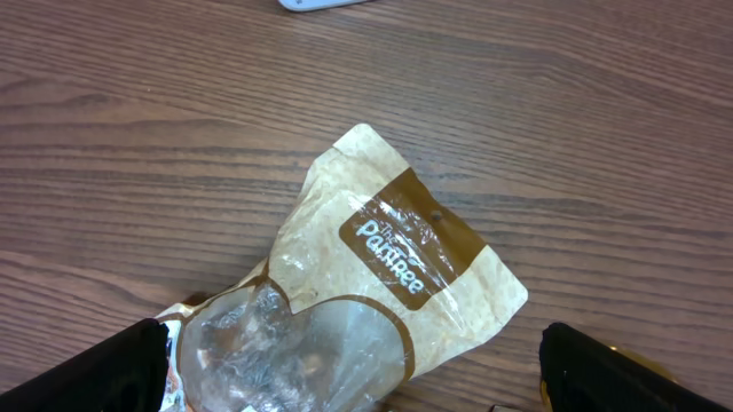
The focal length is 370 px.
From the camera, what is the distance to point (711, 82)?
26.4cm

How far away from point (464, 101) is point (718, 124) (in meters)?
0.183

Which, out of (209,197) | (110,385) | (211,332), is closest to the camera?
(110,385)

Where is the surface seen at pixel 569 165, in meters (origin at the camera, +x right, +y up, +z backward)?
(0.145, 0.027, -0.259)

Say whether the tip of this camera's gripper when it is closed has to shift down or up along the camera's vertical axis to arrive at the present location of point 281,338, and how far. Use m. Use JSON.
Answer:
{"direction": "down", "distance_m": 0.043}

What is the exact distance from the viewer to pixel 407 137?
0.258 m

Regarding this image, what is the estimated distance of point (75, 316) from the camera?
0.247m

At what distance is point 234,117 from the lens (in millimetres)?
256

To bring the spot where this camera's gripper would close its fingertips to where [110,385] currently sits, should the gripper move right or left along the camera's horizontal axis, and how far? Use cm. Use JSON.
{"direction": "left", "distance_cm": 5.1}

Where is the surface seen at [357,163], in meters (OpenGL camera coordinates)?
(-0.003, 0.025, -0.226)

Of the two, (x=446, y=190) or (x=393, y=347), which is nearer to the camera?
(x=393, y=347)

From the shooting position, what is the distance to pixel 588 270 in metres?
0.256

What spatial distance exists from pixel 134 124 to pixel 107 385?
0.750 feet

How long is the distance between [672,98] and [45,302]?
458 mm

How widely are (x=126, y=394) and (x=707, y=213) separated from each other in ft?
1.136

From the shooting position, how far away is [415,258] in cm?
22.2

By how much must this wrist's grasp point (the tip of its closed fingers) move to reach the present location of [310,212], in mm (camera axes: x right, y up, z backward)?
(-30, 30, -123)

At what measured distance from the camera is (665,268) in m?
0.257

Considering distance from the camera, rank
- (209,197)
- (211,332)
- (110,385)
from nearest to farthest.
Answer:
(110,385)
(211,332)
(209,197)

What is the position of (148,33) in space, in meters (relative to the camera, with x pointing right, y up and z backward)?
(-0.150, 0.119, -0.257)

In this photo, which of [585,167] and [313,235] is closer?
[313,235]

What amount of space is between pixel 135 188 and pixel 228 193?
6.4 centimetres

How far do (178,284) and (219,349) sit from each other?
0.062m

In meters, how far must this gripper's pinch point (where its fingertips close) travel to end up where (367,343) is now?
0.135

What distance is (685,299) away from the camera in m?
0.256

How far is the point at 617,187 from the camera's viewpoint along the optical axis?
0.259m
